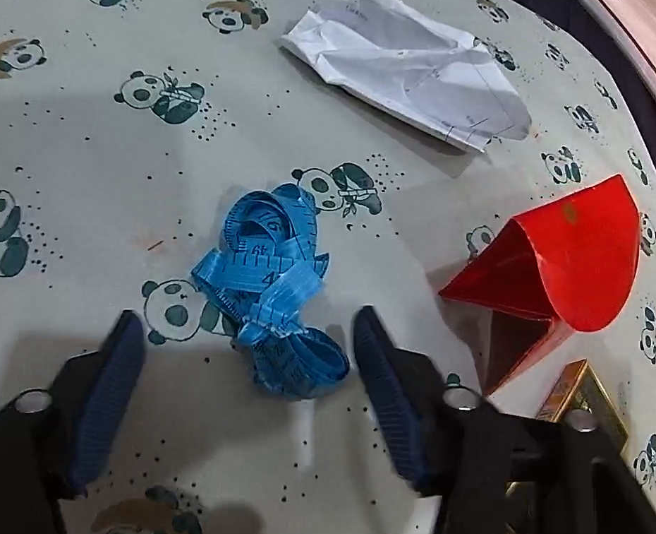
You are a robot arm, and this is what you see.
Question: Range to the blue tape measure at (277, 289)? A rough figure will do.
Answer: 12 cm.

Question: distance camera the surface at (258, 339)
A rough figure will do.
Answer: 12 cm.

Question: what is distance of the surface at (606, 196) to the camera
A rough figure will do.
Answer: 14 cm.

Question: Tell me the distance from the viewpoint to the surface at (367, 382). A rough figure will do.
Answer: 11 cm.

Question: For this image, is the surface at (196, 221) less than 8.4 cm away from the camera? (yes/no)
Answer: No.

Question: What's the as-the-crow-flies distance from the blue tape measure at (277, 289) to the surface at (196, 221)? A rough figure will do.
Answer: 5 cm.

